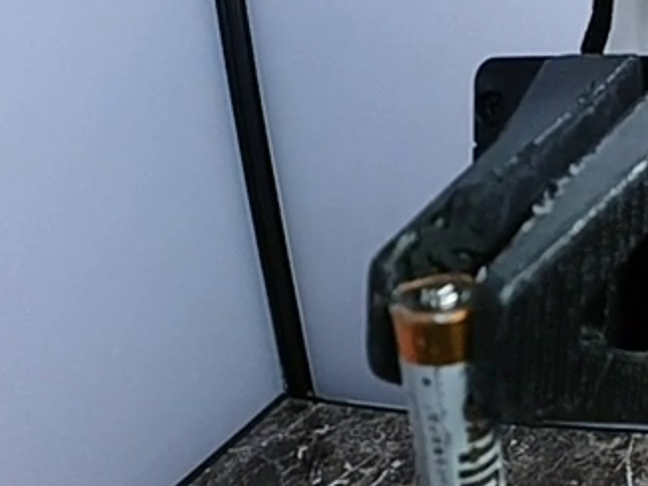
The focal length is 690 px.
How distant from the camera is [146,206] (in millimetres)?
777

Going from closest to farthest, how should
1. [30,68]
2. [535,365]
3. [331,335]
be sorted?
[535,365]
[30,68]
[331,335]

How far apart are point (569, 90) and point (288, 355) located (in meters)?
0.921

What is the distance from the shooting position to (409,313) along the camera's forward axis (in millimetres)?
68

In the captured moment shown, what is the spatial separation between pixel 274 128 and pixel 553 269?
875 millimetres

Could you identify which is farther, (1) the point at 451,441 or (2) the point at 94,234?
(2) the point at 94,234

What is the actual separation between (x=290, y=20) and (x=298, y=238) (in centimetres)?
30.0

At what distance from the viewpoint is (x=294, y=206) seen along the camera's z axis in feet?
3.107

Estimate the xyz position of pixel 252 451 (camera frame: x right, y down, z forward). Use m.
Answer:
(-0.091, 0.260, 0.827)

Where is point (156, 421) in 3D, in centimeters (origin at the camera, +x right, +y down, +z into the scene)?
(-20.0, 21.2, 78.1)

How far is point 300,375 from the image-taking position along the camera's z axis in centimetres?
100.9

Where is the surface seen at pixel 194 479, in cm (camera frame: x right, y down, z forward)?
(-15.7, 28.3, 77.9)

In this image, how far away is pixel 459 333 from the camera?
0.066 m

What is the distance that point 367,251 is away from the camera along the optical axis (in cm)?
90.7

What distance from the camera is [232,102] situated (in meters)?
0.908

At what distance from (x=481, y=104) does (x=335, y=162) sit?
0.745 meters

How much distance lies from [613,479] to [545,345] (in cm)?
67.3

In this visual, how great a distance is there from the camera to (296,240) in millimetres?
962

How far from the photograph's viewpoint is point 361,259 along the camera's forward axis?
916mm

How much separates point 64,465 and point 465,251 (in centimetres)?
69.1

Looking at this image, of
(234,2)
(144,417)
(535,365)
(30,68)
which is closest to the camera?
(535,365)

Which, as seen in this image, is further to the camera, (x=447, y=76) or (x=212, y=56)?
(x=212, y=56)
